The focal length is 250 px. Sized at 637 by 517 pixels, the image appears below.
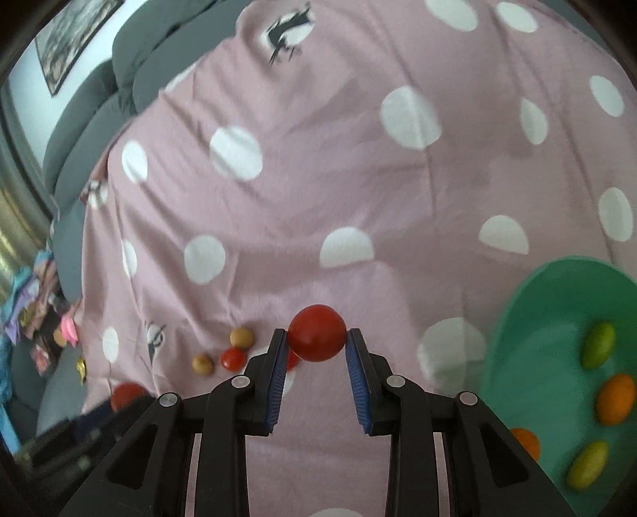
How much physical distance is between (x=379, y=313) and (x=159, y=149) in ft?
1.136

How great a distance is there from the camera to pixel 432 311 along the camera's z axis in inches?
7.33

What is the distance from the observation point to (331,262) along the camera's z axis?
298 mm

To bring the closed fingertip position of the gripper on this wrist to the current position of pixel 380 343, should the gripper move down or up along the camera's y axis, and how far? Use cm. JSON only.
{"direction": "down", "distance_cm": 2.8}

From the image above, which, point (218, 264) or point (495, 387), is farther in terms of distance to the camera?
point (218, 264)

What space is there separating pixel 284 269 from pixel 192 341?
0.154m

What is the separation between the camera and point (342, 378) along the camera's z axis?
0.207 meters

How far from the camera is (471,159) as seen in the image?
0.742 feet

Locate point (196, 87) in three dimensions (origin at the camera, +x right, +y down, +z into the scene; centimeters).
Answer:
(-15.1, -23.1, 21.3)

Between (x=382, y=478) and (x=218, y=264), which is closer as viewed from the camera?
(x=382, y=478)

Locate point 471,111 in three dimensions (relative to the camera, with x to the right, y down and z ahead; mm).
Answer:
(174, -181, 192)

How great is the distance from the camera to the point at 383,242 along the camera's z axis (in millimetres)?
289

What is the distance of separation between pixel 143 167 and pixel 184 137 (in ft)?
0.322

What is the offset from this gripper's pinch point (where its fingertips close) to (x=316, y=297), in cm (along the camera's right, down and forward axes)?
(-0.2, -1.0, 12.7)

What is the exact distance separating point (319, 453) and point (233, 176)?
299 millimetres

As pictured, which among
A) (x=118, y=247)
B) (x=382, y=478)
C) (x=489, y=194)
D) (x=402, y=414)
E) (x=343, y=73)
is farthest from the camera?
(x=118, y=247)

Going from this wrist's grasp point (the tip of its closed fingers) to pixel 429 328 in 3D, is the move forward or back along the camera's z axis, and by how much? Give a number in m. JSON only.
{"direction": "forward", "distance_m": 0.047}

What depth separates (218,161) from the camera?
25.3 cm

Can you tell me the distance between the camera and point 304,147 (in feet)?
0.773

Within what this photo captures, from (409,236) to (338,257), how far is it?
0.090 m

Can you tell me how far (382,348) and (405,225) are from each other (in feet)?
0.497

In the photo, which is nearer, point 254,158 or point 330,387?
point 330,387

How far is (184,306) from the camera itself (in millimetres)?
281

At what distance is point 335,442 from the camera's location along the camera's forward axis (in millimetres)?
166

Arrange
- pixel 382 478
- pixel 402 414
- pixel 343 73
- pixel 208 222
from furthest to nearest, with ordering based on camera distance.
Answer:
pixel 208 222 → pixel 343 73 → pixel 382 478 → pixel 402 414

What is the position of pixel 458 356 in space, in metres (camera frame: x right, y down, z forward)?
(0.106, 0.064, 0.156)

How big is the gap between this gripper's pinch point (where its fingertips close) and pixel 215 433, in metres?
0.082
